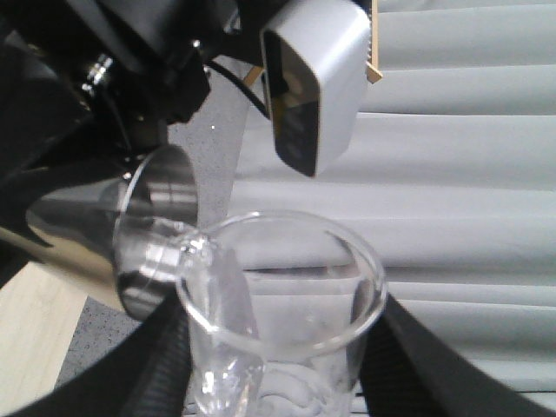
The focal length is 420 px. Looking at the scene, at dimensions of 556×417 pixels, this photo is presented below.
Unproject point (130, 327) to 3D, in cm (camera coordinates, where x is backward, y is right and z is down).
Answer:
(-46.3, -16.3, 13.8)

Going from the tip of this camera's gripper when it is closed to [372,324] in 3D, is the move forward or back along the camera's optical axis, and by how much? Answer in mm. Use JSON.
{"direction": "back", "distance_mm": 21}

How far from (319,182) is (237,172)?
6.32 inches

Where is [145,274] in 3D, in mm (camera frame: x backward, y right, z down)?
(-125, -40, 22)

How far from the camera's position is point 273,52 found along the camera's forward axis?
0.435 ft

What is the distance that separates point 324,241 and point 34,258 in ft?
0.293

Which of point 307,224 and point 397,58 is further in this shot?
point 397,58

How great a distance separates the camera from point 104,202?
113mm

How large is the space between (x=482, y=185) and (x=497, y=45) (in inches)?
12.49

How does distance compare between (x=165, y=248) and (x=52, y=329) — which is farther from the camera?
(x=52, y=329)

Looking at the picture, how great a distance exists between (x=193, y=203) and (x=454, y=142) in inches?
28.35

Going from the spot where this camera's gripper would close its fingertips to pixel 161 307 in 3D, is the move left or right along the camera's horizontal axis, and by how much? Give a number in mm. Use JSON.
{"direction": "left", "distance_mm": 28}

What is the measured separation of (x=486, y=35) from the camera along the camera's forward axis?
888 mm

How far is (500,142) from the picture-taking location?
0.757 meters

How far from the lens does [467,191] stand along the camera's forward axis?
2.526ft

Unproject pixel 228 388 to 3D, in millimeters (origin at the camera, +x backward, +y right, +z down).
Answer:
(-96, -12, 43)

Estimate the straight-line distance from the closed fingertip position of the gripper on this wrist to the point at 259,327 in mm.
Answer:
8

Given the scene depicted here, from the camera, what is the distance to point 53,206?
0.400 ft

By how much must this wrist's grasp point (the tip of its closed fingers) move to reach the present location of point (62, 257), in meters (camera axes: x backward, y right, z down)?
(-0.005, -0.063, -0.015)

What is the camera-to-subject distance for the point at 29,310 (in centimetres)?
30.2

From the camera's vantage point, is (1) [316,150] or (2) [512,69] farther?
(2) [512,69]

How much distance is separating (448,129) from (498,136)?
0.083 m

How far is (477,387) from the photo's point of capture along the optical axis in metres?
0.070

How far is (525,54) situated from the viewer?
854 mm

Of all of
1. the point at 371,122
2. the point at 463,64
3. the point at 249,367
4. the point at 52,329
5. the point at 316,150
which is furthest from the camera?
the point at 463,64

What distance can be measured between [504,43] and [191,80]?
0.912m

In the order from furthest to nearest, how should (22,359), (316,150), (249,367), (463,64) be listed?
(463,64) > (22,359) > (316,150) > (249,367)
